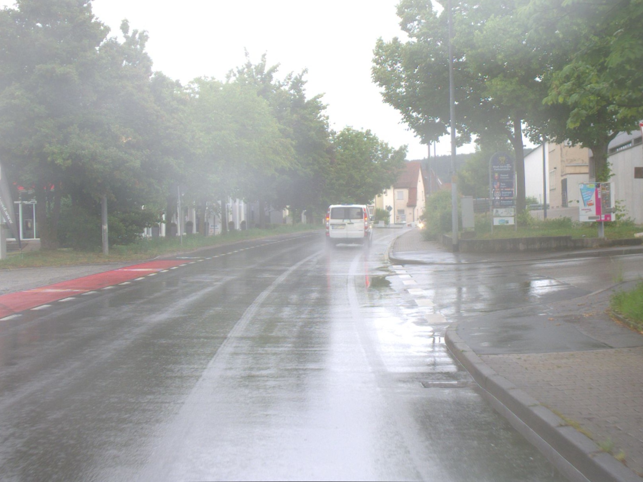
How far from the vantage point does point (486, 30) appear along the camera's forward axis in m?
39.3

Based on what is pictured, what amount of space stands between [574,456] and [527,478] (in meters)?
0.64

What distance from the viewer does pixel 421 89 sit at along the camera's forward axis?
4367cm

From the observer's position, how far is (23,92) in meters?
40.2

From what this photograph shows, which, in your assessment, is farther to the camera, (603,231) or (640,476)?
(603,231)

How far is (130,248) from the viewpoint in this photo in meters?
45.4

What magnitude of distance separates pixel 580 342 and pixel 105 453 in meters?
7.13

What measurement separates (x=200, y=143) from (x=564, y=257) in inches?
657

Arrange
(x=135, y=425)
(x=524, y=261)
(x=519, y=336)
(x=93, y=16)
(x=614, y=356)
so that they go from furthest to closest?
(x=93, y=16), (x=524, y=261), (x=519, y=336), (x=614, y=356), (x=135, y=425)

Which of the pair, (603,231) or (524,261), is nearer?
(524,261)

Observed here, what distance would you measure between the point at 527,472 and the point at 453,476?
43cm

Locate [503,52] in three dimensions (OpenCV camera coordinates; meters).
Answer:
(5.14, -5.30, 38.98)

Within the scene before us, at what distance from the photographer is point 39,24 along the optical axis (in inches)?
1670

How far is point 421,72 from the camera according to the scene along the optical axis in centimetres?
4272

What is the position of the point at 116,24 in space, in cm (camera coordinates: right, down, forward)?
(-668, -702, 4477)

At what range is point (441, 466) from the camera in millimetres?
8474

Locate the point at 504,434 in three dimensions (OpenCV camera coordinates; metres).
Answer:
(1.29, 1.36, 9.74)

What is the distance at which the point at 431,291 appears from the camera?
25.2 metres

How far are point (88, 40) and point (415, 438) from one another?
114 feet

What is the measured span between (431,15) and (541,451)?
3551cm

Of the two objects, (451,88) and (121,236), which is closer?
(451,88)

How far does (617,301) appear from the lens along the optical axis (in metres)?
19.8

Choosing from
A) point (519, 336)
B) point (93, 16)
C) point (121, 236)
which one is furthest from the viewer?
point (121, 236)
